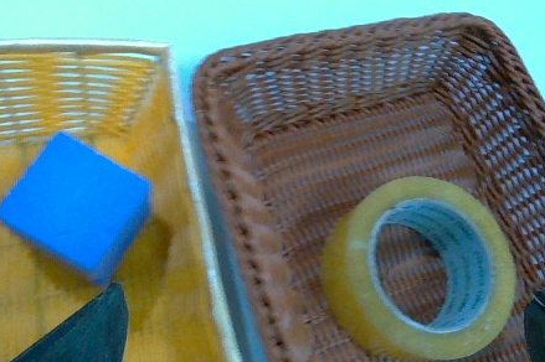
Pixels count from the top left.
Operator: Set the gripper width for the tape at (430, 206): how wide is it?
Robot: Roughly 11.7 centimeters.
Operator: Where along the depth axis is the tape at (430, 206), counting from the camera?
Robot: Roughly 31.2 centimeters.
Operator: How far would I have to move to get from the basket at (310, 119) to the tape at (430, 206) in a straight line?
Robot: Roughly 11.1 centimeters.
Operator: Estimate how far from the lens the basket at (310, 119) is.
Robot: Roughly 36.9 centimeters.
